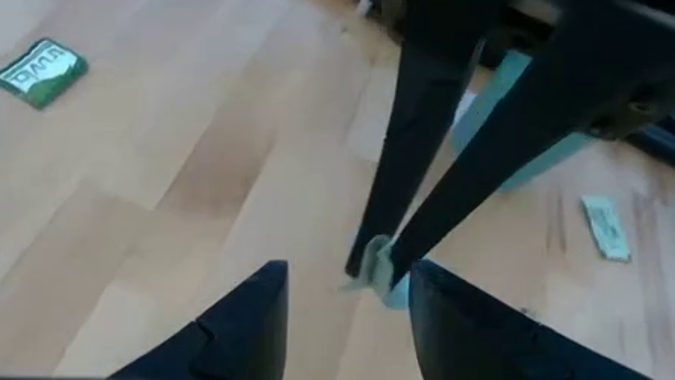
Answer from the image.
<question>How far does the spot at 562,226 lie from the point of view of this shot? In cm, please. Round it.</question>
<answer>roughly 44 cm</answer>
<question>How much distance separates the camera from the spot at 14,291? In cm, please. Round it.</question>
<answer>roughly 24 cm</answer>
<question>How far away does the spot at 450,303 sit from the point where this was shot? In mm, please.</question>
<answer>roughly 83 mm</answer>
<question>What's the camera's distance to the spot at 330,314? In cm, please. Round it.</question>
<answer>roughly 31 cm</answer>
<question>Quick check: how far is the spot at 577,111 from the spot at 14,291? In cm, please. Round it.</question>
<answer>roughly 26 cm</answer>
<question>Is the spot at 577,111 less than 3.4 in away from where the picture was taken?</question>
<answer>no</answer>
